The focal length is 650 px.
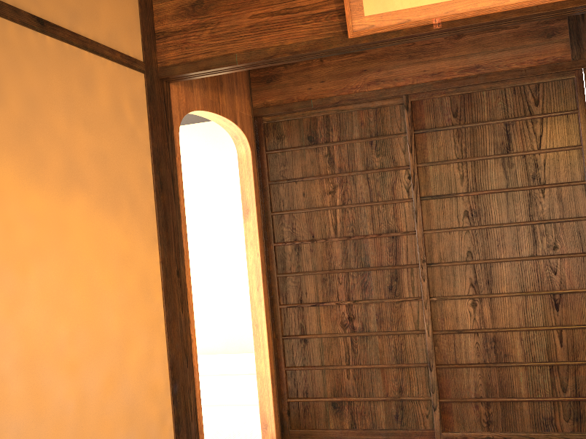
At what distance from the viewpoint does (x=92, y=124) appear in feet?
7.85

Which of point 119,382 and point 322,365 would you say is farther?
point 322,365

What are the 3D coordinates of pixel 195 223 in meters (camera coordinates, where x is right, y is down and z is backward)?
(-1.10, 0.04, -7.32)

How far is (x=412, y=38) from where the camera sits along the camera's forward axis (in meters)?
2.59

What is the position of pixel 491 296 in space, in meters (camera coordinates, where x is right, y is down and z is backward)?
(1.10, 0.43, -3.56)

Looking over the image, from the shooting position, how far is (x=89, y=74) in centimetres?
240

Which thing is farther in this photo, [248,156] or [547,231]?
[248,156]

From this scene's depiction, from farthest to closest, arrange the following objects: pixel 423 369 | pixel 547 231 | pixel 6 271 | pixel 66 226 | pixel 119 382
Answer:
pixel 423 369 > pixel 547 231 > pixel 119 382 > pixel 66 226 > pixel 6 271

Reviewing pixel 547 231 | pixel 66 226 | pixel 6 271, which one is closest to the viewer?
pixel 6 271

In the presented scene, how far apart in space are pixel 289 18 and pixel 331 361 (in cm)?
211

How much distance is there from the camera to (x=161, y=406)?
267 cm

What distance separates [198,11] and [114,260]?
3.80 feet

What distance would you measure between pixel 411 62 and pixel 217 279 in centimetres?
418

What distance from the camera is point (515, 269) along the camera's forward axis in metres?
3.54

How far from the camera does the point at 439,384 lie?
367 centimetres

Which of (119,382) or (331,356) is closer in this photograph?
(119,382)

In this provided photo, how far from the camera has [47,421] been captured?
202 centimetres

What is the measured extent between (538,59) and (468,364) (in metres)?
1.73

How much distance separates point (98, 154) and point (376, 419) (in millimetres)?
2351

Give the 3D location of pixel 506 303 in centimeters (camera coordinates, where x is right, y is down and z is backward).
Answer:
(118, 47, -356)

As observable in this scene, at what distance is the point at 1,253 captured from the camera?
1.90 m

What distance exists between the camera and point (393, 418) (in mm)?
3801

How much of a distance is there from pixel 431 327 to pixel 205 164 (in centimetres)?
421
